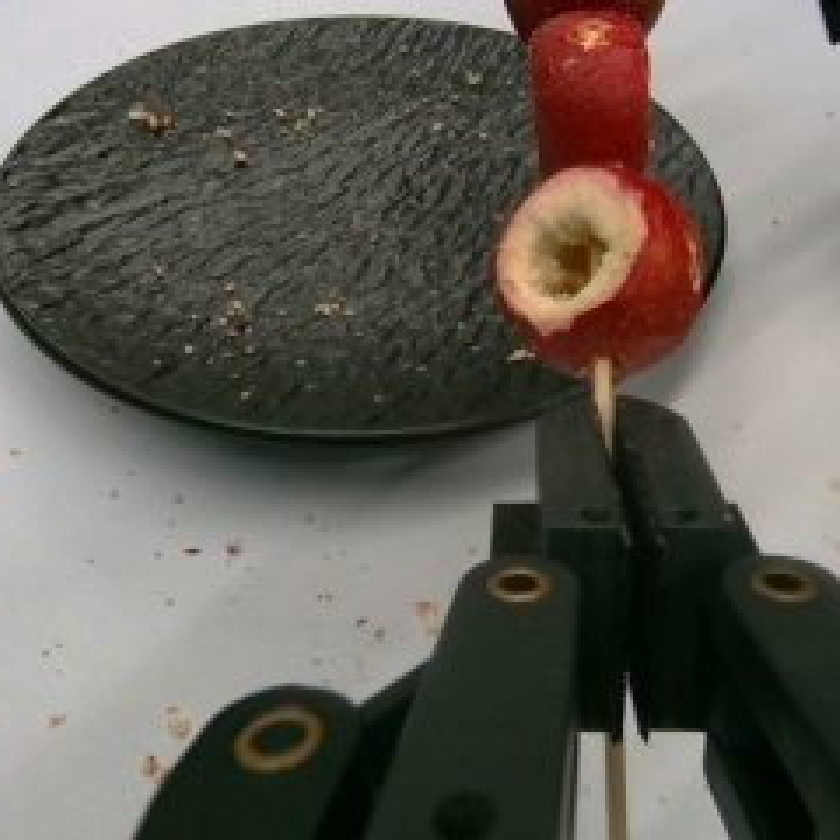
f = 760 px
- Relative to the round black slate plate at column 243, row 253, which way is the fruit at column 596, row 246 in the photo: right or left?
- right
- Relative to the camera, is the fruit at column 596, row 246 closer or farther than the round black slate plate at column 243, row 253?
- closer
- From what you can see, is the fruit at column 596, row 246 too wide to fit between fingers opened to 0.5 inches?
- yes
